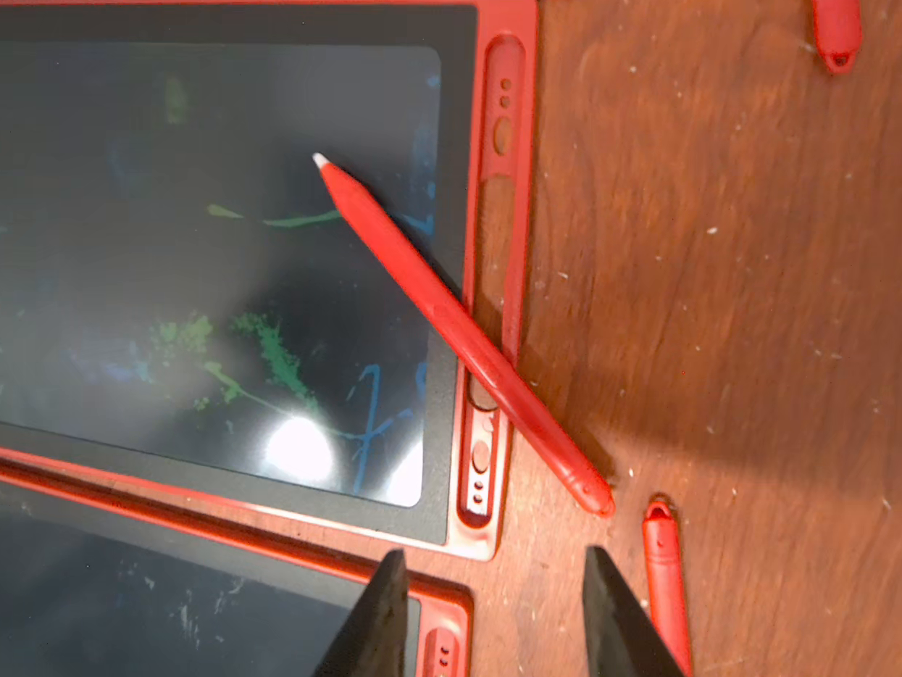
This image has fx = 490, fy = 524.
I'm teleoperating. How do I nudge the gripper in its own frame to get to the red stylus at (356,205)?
Move 1.6 inches left, 2.0 inches up and 2.6 inches forward.

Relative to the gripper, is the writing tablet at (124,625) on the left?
Yes

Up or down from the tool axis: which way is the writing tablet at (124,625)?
Move the gripper down.

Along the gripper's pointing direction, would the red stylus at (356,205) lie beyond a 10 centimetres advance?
No

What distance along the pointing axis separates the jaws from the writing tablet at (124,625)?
Something like 1.7 inches.

